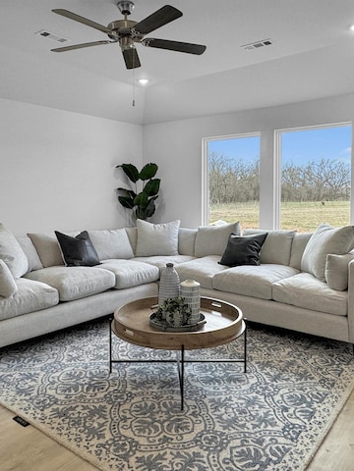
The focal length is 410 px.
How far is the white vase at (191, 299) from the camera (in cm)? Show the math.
Endpoints: (189, 279), (190, 324)
Real size ≈ 30.5 cm
Apparent size = √((190 - 189)² + (324 - 279)²) = 45 px
Distance = focal length · real size / apparent size = 410 · 30.5 / 45 = 277.9 cm
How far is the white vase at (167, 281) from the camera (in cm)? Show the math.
Endpoints: (170, 262), (168, 299)
Real size ≈ 27.0 cm
Apparent size = √((170 - 168)² + (299 - 262)²) = 37 px
Distance = focal length · real size / apparent size = 410 · 27.0 / 37 = 299.2 cm
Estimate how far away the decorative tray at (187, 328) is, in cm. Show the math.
Endpoints: (149, 322), (206, 322)
Real size ≈ 37.3 cm
Apparent size = 206 - 149 = 57 px
Distance = focal length · real size / apparent size = 410 · 37.3 / 57 = 268.3 cm
